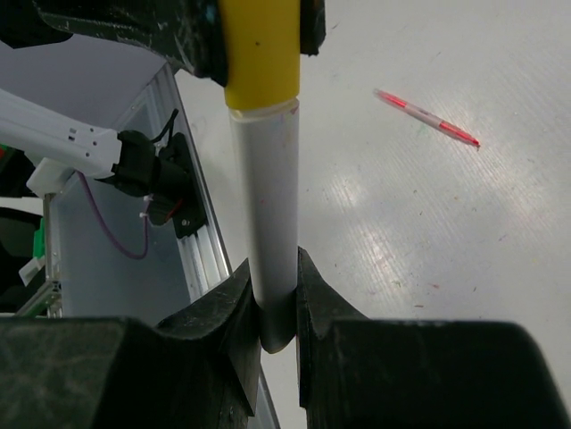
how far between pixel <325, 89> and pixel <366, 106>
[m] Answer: About 0.075 metres.
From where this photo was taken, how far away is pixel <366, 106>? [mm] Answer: About 445 millimetres.
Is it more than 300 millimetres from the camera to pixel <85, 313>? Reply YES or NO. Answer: YES.
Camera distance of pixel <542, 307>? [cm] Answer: About 30.3 centimetres.
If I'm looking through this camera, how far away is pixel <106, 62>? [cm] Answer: About 69.9 centimetres.
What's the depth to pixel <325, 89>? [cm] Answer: About 48.8 centimetres.
